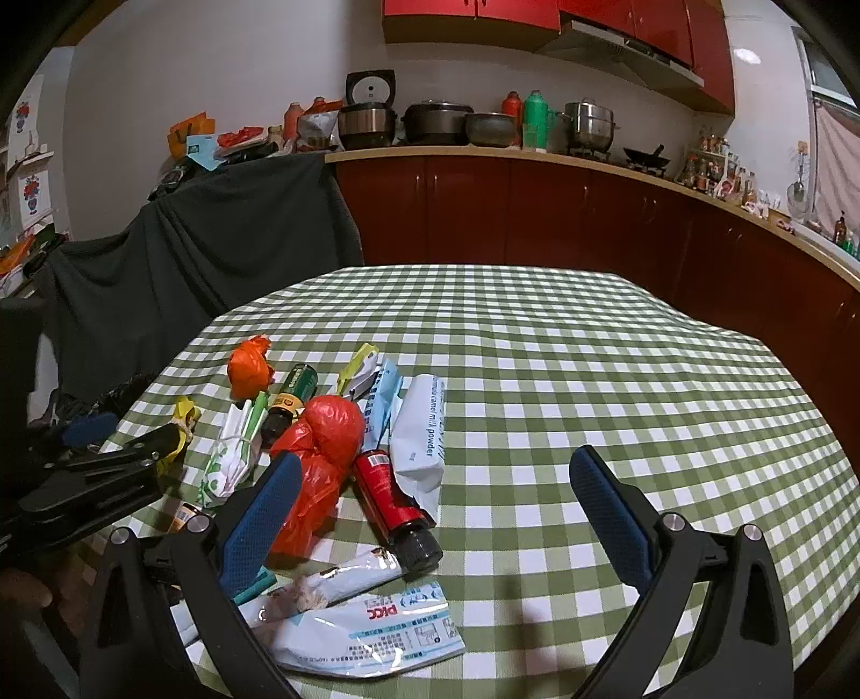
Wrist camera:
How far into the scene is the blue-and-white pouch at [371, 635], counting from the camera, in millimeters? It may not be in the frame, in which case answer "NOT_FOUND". Approx. 99 millimetres.
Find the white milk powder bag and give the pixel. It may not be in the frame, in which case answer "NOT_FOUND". [422, 430]
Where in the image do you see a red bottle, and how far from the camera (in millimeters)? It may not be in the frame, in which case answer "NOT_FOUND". [393, 500], 151 millimetres
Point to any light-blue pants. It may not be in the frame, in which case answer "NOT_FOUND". NOT_FOUND
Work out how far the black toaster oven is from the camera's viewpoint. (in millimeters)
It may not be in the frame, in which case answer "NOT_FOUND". NOT_FOUND
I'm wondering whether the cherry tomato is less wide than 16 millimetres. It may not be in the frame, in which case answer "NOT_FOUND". NOT_FOUND
